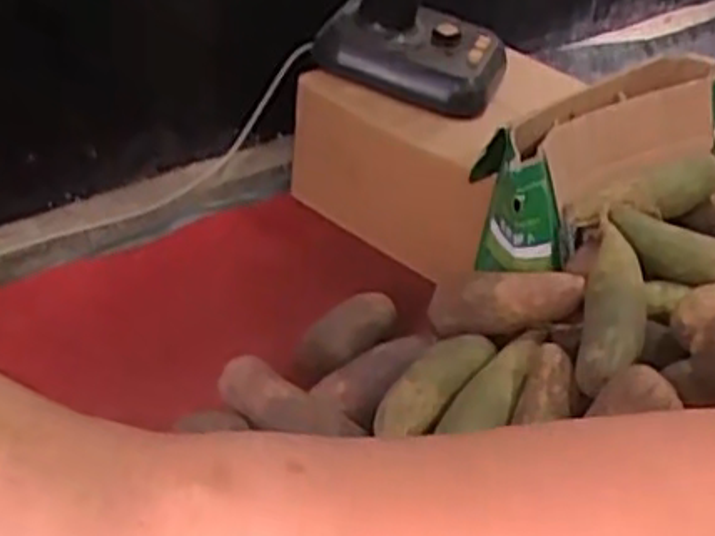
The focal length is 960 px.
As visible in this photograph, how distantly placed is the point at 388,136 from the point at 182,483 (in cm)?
96.4

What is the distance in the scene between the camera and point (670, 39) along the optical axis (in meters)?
2.06

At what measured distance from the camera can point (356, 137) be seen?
1.19 metres

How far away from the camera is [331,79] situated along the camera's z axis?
4.065ft

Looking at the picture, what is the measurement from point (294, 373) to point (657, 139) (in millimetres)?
542

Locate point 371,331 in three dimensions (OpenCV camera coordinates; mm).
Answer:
(16, 69, 1042)

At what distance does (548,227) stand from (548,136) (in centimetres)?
9.8

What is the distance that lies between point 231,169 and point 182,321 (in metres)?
0.30

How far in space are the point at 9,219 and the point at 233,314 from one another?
302 mm

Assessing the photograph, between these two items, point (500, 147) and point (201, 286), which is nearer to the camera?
point (500, 147)

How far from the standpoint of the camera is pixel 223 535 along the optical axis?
0.758 ft

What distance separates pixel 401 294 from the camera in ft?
4.13

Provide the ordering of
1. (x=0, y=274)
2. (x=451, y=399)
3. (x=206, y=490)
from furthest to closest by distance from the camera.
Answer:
(x=0, y=274)
(x=451, y=399)
(x=206, y=490)

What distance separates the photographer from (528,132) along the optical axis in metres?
1.03

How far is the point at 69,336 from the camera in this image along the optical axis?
104.5cm

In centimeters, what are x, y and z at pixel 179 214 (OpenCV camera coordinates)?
(-23.9, -7.2, 129.3)

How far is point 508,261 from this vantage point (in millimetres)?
1016

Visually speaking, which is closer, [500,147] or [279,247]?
[500,147]

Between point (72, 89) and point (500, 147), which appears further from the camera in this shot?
point (72, 89)

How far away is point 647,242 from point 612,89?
0.24 meters

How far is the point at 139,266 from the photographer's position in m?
1.14

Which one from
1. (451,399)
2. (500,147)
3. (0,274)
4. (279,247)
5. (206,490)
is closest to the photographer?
(206,490)

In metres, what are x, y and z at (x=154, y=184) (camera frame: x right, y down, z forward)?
(-0.270, -0.111, 1.283)
